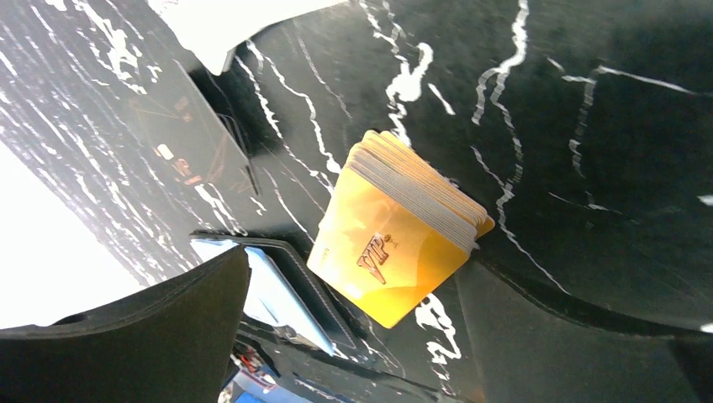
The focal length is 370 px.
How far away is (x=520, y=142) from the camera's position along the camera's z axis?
10.8cm

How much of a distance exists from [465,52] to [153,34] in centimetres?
15.6

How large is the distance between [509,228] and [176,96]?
0.156 metres

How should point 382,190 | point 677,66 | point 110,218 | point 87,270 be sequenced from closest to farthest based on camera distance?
point 677,66
point 382,190
point 110,218
point 87,270

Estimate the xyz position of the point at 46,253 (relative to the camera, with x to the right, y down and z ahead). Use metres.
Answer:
(-0.551, 0.087, 0.640)

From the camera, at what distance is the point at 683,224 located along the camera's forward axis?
0.097 metres

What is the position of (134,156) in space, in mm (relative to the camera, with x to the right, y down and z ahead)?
(-181, -40, 294)

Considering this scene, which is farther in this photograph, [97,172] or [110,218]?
[110,218]

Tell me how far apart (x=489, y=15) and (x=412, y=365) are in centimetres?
21.9

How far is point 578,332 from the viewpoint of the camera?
0.067 m

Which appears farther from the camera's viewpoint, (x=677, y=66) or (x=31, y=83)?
(x=31, y=83)

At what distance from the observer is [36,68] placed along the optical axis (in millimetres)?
297

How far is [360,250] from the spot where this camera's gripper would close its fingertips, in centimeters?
0.3

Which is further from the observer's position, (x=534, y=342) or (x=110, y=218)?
(x=110, y=218)

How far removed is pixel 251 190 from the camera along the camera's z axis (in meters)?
0.218

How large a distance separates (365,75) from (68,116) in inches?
13.15

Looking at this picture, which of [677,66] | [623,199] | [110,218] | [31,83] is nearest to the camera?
[677,66]

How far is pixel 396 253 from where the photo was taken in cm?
13.8

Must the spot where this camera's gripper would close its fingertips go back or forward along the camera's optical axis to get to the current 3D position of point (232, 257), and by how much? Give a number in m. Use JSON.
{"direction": "back", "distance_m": 0.023}

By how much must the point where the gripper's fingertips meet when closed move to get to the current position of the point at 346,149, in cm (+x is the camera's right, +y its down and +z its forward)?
(-0.2, -4.2, 0.2)

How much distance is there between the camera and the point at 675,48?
0.076 meters

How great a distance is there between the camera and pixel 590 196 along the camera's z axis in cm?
10.6

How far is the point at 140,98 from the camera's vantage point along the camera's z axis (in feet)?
0.629

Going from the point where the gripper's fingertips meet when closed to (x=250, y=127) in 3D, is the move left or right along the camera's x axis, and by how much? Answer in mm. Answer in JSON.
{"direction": "left", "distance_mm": 51}

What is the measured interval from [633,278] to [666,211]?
2.8 centimetres

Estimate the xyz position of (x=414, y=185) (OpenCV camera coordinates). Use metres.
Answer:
(0.020, -0.007, 0.128)

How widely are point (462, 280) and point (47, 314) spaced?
0.786 m
